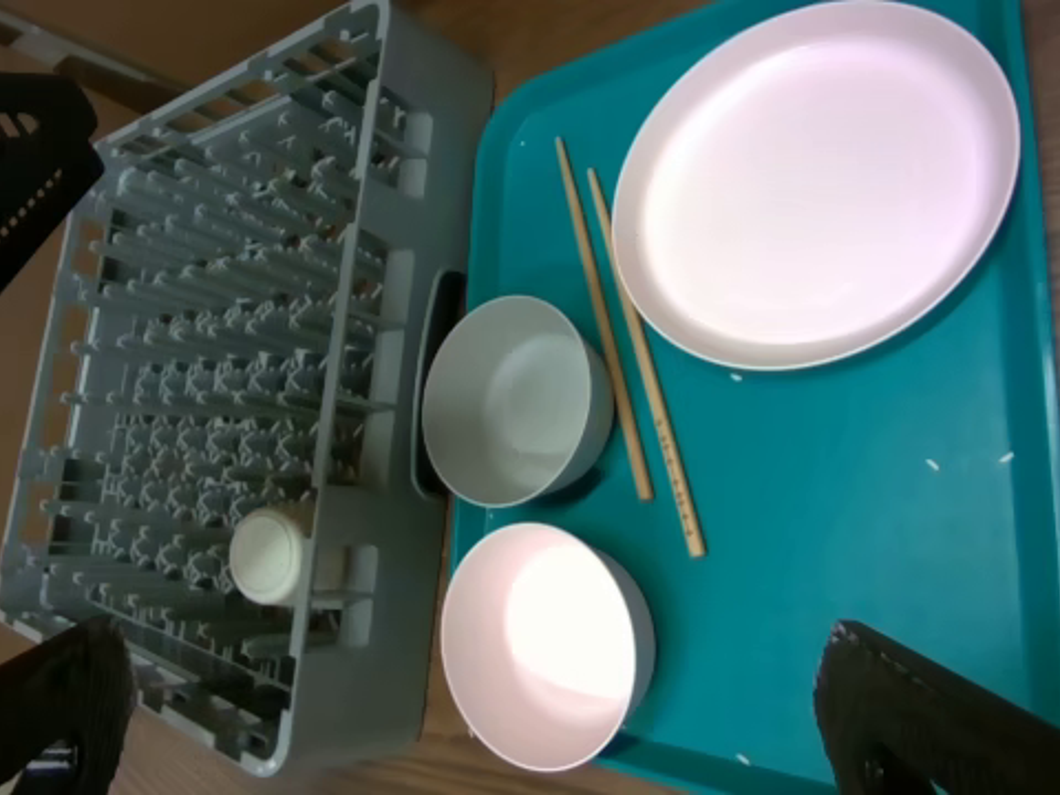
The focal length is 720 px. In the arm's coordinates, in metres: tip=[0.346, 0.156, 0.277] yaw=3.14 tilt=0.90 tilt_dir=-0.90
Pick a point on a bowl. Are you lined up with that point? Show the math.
Bowl: pixel (517, 400)
Going straight down, the gripper lands at: (875, 595)
Gap right in the picture ≈ -0.189 m
Gap up in the picture ≈ 0.115 m
Picture right, in the arm's axes = (cos(yaw), sin(yaw)) = (cos(3.14), sin(3.14)) = (-1.000, 0.002)
Picture up, in the arm's axes = (-sin(yaw), cos(yaw)) = (-0.002, -1.000)
Move = gap right * picture right + gap up * picture up = -0.189 * (-1.000, 0.002) + 0.115 * (-0.002, -1.000) = (0.189, -0.115) m
Target = tip + move = (0.346, 0.156) + (0.189, -0.115) = (0.535, 0.041) m
Length of the move = sqrt(0.189^2 + (-0.115)^2) = 0.221 m
Lined up (within 0.02 m)? 0.221 >= 0.02, so no
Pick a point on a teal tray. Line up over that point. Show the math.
Teal tray: pixel (897, 544)
Going straight down, the gripper lands at: (875, 595)
Gap right in the picture ≈ 0.011 m
Gap up in the picture ≈ 0.022 m
Picture right, in the arm's axes = (cos(yaw), sin(yaw)) = (cos(3.14), sin(3.14)) = (-1.000, 0.002)
Picture up, in the arm's axes = (-sin(yaw), cos(yaw)) = (-0.002, -1.000)
Move = gap right * picture right + gap up * picture up = 0.011 * (-1.000, 0.002) + 0.022 * (-0.002, -1.000) = (-0.011, -0.022) m
Target = tip + move = (0.346, 0.156) + (-0.011, -0.022) = (0.335, 0.134) m
Length of the move = sqrt((-0.011)^2 + (-0.022)^2) = 0.025 m
Lined up already (within 0.02 m)? 0.025 >= 0.02, so no
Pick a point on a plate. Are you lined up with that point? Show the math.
Plate: pixel (818, 177)
Going straight down, the gripper lands at: (875, 595)
Gap right in the picture ≈ -0.002 m
Gap up in the picture ≈ 0.202 m
Picture right, in the arm's axes = (cos(yaw), sin(yaw)) = (cos(3.14), sin(3.14)) = (-1.000, 0.002)
Picture up, in the arm's axes = (-sin(yaw), cos(yaw)) = (-0.002, -1.000)
Move = gap right * picture right + gap up * picture up = -0.002 * (-1.000, 0.002) + 0.202 * (-0.002, -1.000) = (0.002, -0.202) m
Target = tip + move = (0.346, 0.156) + (0.002, -0.202) = (0.348, -0.046) m
Length of the move = sqrt(0.002^2 + (-0.202)^2) = 0.202 m
Lined up (within 0.02 m)? 0.202 >= 0.02, so no
